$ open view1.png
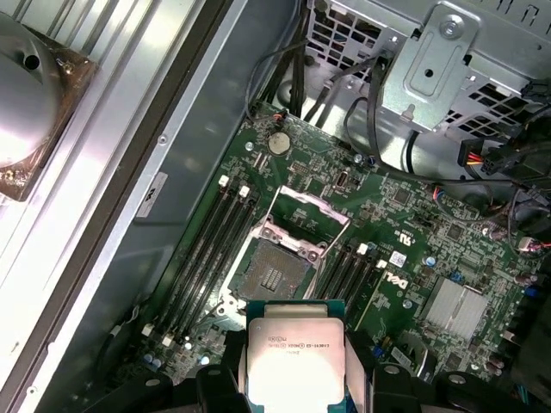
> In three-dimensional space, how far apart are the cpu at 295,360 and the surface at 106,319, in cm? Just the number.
16.5
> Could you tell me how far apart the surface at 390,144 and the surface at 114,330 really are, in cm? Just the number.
29.5
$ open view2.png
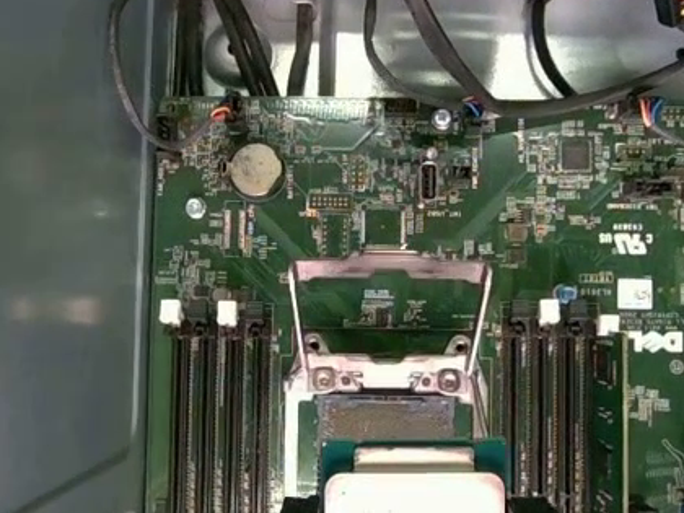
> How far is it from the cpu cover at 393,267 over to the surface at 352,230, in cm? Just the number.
2.1
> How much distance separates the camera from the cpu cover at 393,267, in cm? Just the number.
24.5
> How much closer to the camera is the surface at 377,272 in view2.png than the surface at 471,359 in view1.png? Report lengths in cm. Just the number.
6.1
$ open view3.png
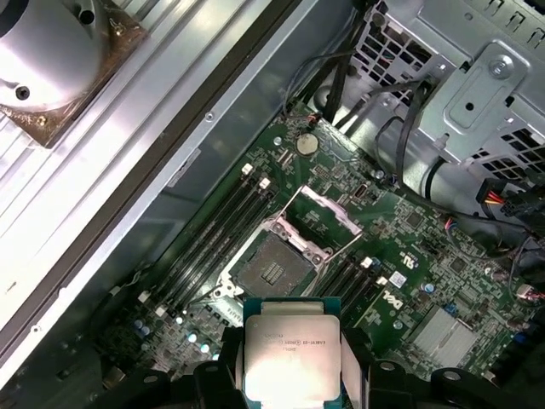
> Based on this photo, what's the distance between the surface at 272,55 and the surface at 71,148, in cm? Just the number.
27.2
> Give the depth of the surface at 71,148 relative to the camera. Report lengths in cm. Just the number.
34.6
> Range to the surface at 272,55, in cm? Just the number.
17.2
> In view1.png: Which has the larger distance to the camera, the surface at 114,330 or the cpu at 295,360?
surface at 114,330
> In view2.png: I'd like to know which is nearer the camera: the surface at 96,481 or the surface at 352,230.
surface at 96,481
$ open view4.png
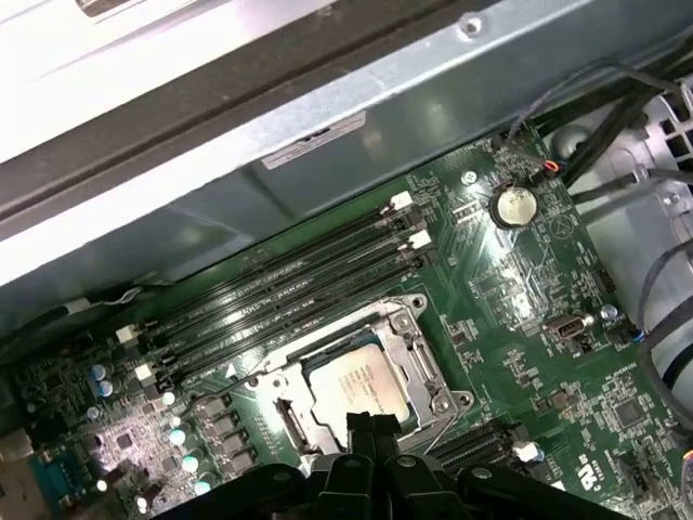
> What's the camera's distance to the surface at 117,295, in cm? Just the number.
19.5
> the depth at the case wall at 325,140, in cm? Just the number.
12.0
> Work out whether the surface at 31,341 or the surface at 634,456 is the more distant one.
surface at 634,456
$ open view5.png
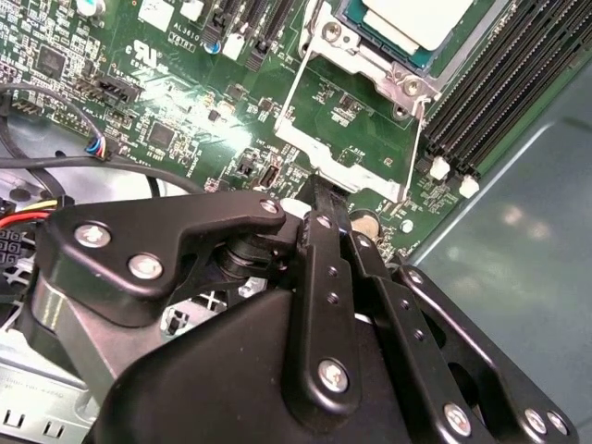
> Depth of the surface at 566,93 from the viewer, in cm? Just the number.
17.9
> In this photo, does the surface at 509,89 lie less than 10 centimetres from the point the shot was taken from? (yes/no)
no
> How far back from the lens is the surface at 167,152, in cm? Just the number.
19.6
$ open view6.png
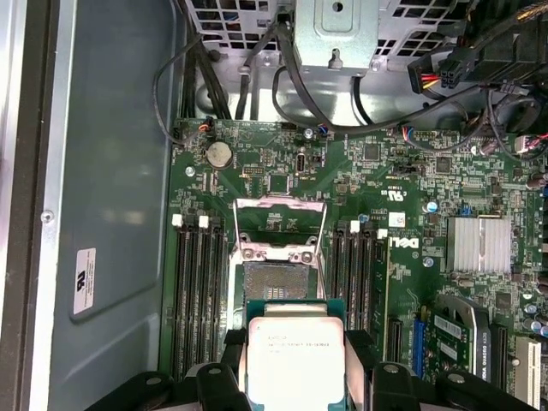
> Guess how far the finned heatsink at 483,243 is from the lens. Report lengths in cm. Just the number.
25.9
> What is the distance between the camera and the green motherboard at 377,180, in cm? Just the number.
27.3
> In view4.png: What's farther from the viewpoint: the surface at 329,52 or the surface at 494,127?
surface at 494,127
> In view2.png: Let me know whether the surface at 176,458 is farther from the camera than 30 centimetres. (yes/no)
no
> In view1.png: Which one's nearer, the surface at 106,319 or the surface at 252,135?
surface at 106,319
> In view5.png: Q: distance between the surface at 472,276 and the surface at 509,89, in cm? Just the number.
9.4
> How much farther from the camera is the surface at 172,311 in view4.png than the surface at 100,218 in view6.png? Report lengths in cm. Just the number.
4.4
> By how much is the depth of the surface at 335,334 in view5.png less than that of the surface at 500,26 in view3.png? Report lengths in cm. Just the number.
16.6
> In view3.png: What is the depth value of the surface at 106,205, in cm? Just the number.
16.9
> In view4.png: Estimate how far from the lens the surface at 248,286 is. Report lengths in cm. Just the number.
22.1
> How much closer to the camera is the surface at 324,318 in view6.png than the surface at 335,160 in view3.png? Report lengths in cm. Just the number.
17.2
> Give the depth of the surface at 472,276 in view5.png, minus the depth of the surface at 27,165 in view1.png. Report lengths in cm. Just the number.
-14.9
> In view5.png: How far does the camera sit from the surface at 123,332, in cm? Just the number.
6.6
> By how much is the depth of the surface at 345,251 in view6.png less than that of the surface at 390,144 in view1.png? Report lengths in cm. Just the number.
6.2
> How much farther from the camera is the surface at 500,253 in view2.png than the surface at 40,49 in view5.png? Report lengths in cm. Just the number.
7.5
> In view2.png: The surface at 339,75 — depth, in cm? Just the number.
26.8
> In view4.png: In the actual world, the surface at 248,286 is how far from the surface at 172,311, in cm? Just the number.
4.2
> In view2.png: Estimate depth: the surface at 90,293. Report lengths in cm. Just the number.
20.6
